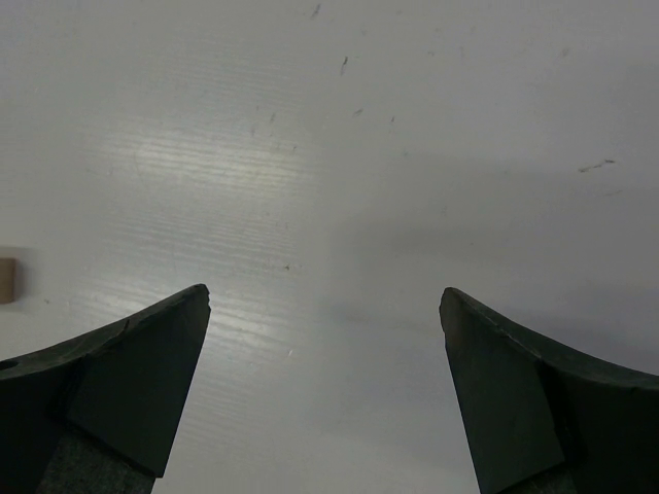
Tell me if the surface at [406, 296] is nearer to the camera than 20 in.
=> yes
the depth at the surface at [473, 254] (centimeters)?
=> The surface at [473, 254] appears at a camera distance of 22.4 cm.
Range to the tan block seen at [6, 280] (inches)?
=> The tan block seen at [6, 280] appears at a camera distance of 10.2 in.
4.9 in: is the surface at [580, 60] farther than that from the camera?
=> yes
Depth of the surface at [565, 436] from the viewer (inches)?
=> Measured from the camera, the surface at [565, 436] is 2.6 in away.
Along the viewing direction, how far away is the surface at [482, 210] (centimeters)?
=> From the lens, the surface at [482, 210] is about 22.2 cm away.
